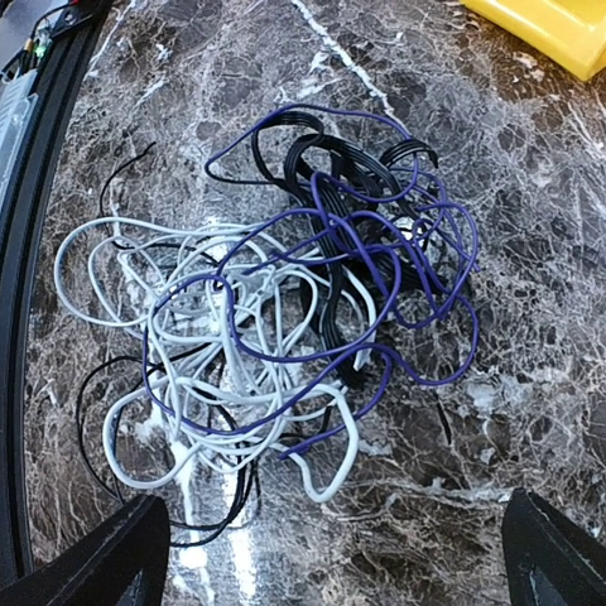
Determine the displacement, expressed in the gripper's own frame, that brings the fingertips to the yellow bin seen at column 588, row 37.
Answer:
12.9 centimeters right, then 13.9 centimeters up, then 14.6 centimeters forward.
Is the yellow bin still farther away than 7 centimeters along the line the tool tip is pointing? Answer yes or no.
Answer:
Yes.
